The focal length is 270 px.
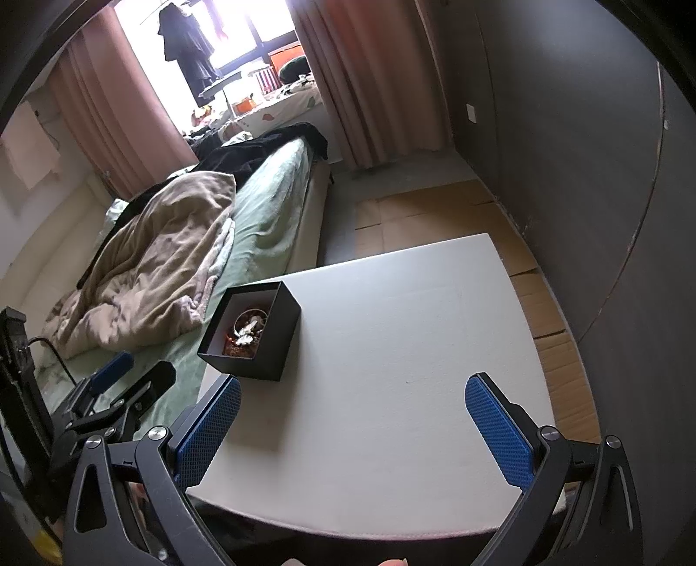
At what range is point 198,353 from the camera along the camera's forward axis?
30.1cm

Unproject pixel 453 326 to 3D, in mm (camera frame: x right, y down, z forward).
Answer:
(113, 30, 283)

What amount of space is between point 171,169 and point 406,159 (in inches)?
65.10

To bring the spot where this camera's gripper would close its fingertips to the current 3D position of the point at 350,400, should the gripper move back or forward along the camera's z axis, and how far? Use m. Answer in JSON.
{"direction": "forward", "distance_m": 0.142}

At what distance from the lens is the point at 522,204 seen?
31.21 inches

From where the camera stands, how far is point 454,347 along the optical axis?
0.268m

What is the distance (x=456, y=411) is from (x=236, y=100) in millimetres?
2580

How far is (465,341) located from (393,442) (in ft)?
0.422

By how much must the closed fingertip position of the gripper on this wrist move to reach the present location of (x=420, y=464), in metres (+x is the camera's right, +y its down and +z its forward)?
(0.062, 0.114, 0.077)

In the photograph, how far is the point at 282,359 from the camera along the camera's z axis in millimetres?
324

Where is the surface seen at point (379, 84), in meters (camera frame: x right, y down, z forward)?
(0.152, -1.171, 1.109)

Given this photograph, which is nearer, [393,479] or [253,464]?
[393,479]

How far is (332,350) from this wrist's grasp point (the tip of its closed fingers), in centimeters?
19.2

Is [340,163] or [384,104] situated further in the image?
[340,163]

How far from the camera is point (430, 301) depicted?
0.315 metres

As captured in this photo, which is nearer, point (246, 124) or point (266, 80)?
point (246, 124)

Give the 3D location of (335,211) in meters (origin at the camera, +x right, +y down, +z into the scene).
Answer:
(-0.088, -0.471, 1.382)

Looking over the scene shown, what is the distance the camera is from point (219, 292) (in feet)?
1.602

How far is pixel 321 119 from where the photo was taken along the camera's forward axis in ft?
4.444

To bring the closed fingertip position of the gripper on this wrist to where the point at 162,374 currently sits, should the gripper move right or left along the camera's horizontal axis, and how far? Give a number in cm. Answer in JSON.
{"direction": "left", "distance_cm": 12.1}

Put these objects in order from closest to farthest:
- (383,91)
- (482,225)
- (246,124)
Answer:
(482,225) → (383,91) → (246,124)

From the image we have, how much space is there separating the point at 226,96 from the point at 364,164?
3.620 ft

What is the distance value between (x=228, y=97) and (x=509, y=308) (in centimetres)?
201.1

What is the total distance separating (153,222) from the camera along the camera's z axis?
60.7cm

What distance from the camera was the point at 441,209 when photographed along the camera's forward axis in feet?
3.677

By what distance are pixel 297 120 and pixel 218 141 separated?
572 mm

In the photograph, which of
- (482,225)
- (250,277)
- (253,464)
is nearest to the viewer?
(253,464)
